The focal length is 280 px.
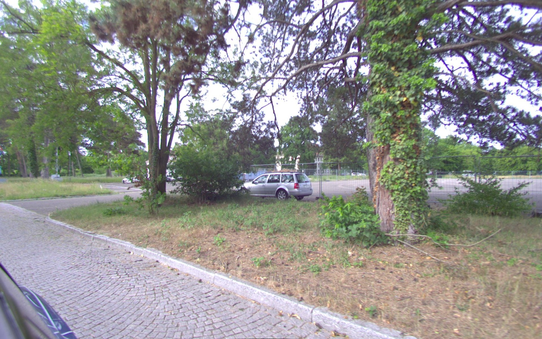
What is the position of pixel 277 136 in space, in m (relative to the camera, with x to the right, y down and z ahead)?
(0.47, -1.36, 12.53)

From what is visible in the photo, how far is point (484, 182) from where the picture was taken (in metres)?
9.37

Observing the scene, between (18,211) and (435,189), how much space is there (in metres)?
16.1

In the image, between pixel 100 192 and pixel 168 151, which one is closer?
pixel 168 151

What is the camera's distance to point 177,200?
12642 millimetres

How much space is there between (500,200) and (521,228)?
3.32 metres

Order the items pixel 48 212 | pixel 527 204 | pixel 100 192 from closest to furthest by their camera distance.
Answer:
pixel 527 204
pixel 48 212
pixel 100 192

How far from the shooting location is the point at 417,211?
4226 millimetres

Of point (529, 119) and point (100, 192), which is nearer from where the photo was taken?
point (529, 119)

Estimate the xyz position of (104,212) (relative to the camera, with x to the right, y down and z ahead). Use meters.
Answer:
(-5.28, 1.38, 9.14)

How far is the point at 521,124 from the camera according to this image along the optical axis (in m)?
9.09

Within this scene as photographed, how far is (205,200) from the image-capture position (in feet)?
39.5

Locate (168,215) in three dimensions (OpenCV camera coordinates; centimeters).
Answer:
(-322, 149, 928)

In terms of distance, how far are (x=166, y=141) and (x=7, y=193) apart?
1511cm

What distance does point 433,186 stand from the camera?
4285mm

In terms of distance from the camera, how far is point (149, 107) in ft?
37.1

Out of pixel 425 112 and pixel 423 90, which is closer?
pixel 423 90

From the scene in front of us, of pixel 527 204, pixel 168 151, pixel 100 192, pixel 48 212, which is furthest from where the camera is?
pixel 100 192

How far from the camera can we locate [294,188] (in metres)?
13.3

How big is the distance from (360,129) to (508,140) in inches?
235

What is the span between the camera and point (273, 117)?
37.2ft

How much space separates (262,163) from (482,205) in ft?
25.1

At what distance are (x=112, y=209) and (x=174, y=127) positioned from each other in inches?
172
